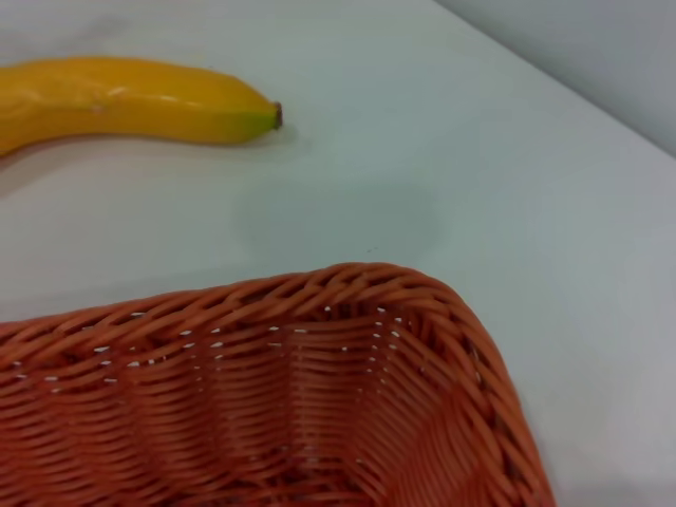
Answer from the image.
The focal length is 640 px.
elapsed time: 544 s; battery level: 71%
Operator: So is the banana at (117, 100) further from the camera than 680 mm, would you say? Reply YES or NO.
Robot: NO
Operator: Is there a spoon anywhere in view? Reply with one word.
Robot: No
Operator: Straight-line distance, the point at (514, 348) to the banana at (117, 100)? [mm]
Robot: 200
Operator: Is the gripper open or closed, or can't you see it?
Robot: The gripper isn't visible.
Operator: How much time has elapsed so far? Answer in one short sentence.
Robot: The elapsed time is 544 s.
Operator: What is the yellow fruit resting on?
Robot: The banana is lying on a white surface.
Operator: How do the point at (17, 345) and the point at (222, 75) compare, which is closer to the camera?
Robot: point at (17, 345)
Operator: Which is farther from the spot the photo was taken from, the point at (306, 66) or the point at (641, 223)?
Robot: point at (306, 66)
